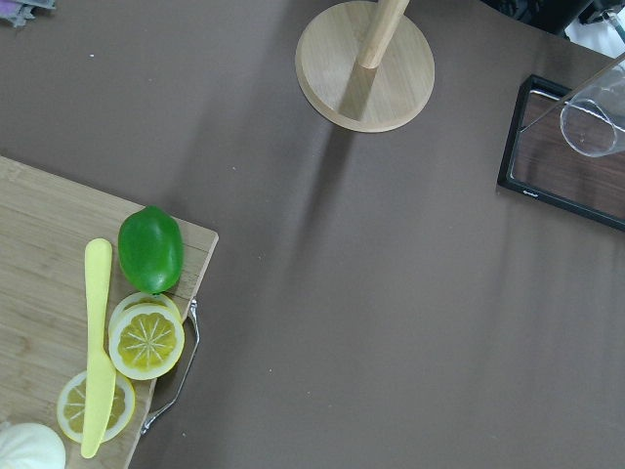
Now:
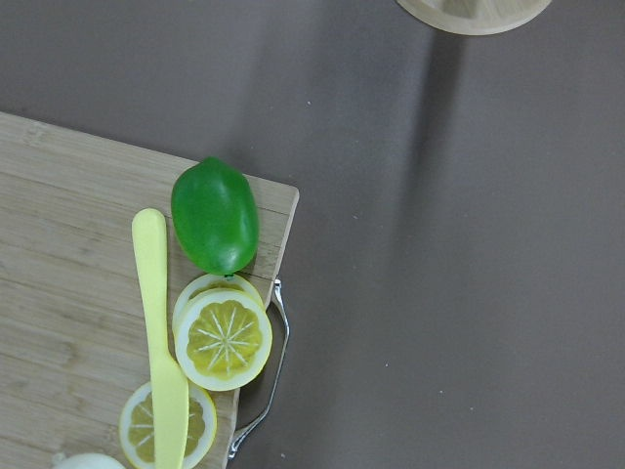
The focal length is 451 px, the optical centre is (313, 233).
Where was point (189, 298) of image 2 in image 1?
[124, 309]
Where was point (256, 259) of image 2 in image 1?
[179, 283]
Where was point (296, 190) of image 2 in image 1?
[216, 234]
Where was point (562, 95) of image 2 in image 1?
[419, 182]
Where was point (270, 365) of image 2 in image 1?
[181, 365]
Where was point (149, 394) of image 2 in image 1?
[84, 380]
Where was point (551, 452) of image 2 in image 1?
[384, 441]
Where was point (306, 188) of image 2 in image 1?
[224, 232]
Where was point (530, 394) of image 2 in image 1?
[373, 397]
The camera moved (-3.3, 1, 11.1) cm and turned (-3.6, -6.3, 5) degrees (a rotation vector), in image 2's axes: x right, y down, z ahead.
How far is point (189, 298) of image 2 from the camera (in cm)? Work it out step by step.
Same point in image 1: (124, 309)
Lens distortion: small
Corrected for the turn = (124, 309) rotated by (3.6, 6.3, -5) degrees = (187, 291)
Parallax in y = 291 - 298 = -7 px, too small to triangulate
Estimated depth: about 28.6 cm
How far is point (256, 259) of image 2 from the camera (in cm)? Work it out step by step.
Same point in image 1: (179, 283)
Lens distortion: small
Corrected for the turn = (179, 283) rotated by (3.6, 6.3, -5) degrees = (235, 263)
Parallax in x = 235 - 256 = -21 px
Pixels from centre = 235 - 313 = -78 px
Depth = (focal length * move right - pixels from centre * move ahead) / parallax = (451 * (-3.3) - (-78) * 11.1) / (-21) = (-1488.3 - (-865.8)) / (-21) = -622.5 / (-21) = 29.6 cm
